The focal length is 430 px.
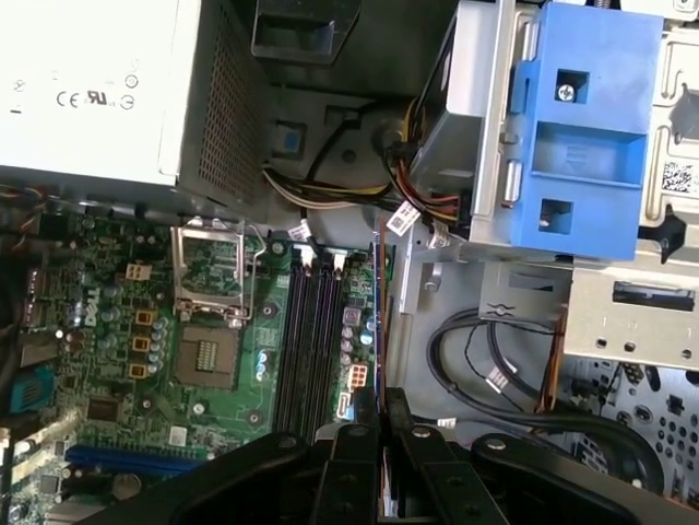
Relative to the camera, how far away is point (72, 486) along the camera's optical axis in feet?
0.95

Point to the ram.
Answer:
(379, 317)

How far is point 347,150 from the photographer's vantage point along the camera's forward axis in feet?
1.00

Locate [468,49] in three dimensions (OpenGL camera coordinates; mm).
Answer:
(42, 77, -151)

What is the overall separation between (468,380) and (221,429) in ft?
0.58

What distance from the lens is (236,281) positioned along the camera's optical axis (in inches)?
11.69

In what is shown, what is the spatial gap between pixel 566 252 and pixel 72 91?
7.12 inches

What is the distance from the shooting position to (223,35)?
17.8 centimetres

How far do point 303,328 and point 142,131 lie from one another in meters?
0.17

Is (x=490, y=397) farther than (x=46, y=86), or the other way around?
(x=490, y=397)

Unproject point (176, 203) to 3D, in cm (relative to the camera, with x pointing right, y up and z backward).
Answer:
(-9.1, 3.3, -22.5)

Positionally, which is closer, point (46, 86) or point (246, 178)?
point (46, 86)

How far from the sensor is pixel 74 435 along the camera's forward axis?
29.8 cm

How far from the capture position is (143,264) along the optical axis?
0.30 metres

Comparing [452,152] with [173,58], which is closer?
[173,58]

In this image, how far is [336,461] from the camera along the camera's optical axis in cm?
9.5

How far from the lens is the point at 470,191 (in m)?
0.28

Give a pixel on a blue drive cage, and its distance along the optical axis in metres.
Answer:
[579, 131], 0.144 metres

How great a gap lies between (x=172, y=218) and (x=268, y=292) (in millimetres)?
88
